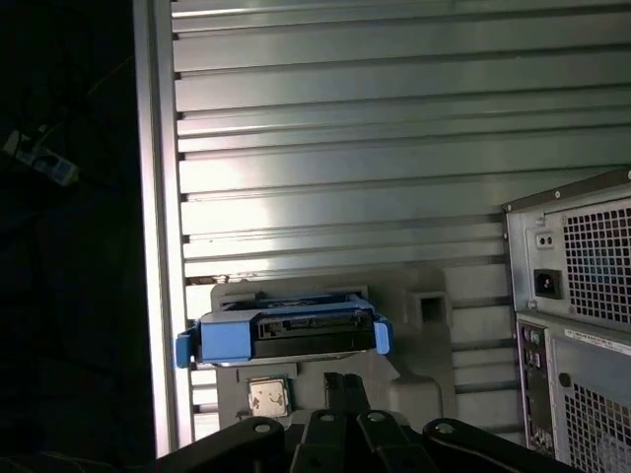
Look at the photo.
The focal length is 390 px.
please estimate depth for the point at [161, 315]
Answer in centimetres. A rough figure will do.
36 cm.

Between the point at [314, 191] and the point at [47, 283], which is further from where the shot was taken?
The point at [47, 283].

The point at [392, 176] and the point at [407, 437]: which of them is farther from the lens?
The point at [392, 176].

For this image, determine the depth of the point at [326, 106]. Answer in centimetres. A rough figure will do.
38 cm.

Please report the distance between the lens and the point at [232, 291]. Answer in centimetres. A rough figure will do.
36 cm.

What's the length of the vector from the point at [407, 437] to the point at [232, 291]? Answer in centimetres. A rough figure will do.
27 cm.

